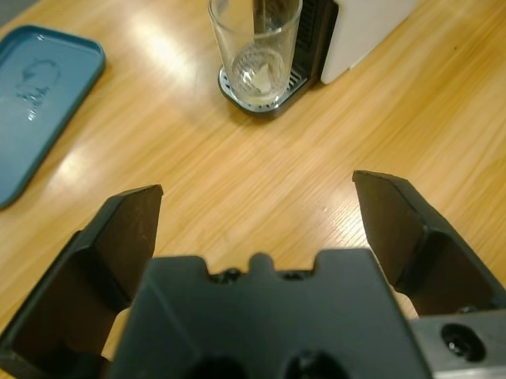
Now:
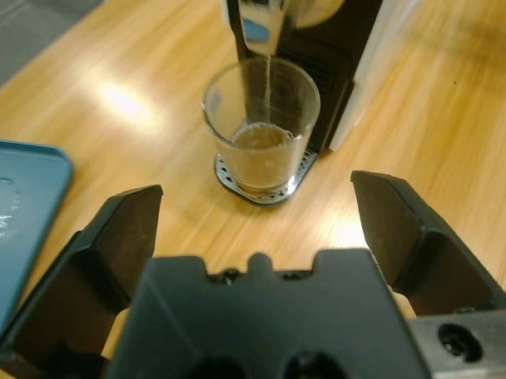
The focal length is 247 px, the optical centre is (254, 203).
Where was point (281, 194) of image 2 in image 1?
[269, 105]
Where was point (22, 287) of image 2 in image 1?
[50, 143]
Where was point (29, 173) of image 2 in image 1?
[69, 60]
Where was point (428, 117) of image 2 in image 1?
[419, 73]
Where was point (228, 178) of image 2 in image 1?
[227, 85]
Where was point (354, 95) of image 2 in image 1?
[339, 20]
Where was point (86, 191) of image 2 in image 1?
[112, 82]
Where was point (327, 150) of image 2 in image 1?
[318, 82]
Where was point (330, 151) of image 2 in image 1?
[322, 84]
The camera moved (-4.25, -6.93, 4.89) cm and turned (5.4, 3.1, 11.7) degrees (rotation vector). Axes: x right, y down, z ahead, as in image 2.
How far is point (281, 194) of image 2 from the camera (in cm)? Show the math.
Match in image 1: (269, 105)
Lens distortion: small
Corrected for the turn = (269, 105) rotated by (-5.4, -3.1, -11.7) degrees = (238, 131)
Shift in y = 131 − 194 = -63 px
Pixels from centre = 131 − 203 = -72 px
Depth = (focal length × move down − pixels from centre × move ahead) / shift = (247 × (-6.93) − (-72) × 4.89) / (-63) = (-1711.71 − (-352.08)) / (-63) = -1359.63 / (-63) = 21.6 cm
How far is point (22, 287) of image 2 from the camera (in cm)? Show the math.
Match in image 1: (50, 143)
Lens distortion: too large to triangulate
Estimated depth ≈ 22.0 cm
